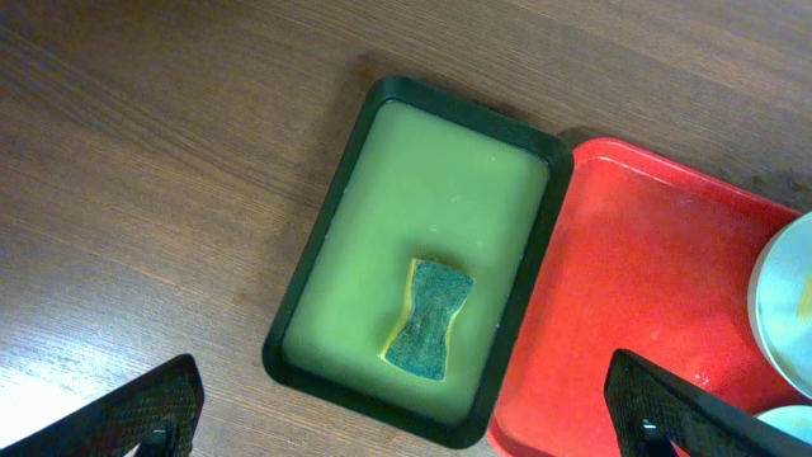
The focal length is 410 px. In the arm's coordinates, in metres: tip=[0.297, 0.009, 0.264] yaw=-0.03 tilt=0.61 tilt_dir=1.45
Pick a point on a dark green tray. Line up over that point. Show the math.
Dark green tray: pixel (396, 88)
Where the gripper would land: (386, 314)
Gap right in the image ≈ 0.004 m
Gap up in the image ≈ 0.198 m
Image right, in the arm's axes = (cos(yaw), sin(yaw)) = (cos(-0.03), sin(-0.03)) = (1.000, -0.030)
Image up, in the arm's axes = (-sin(yaw), cos(yaw)) = (0.030, 1.000)
Move = gap right × image right + gap up × image up = 0.004 × (1.000, -0.030) + 0.198 × (0.030, 1.000) = (0.010, 0.198) m
Target = tip + move = (0.297, 0.009) + (0.010, 0.198) = (0.307, 0.207) m
Distance to move = √(0.010² + 0.198²) = 0.198 m
Lined up before the move (within 0.02 m)? 0.198 ≥ 0.02, so no
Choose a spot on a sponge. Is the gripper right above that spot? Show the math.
Sponge: pixel (438, 284)
Where the gripper would land: (386, 314)
Gap right in the image ≈ 0.044 m
Gap up in the image ≈ 0.025 m
Image right, in the arm's axes = (cos(yaw), sin(yaw)) = (cos(-0.03), sin(-0.03)) = (1.000, -0.030)
Image up, in the arm's axes = (-sin(yaw), cos(yaw)) = (0.030, 1.000)
Move = gap right × image right + gap up × image up = 0.044 × (1.000, -0.030) + 0.025 × (0.030, 1.000) = (0.045, 0.024) m
Target = tip + move = (0.297, 0.009) + (0.045, 0.024) = (0.342, 0.033) m
Distance to move = √(0.045² + 0.024²) = 0.051 m
Lined up (within 0.02 m)? 0.051 ≥ 0.02, so no
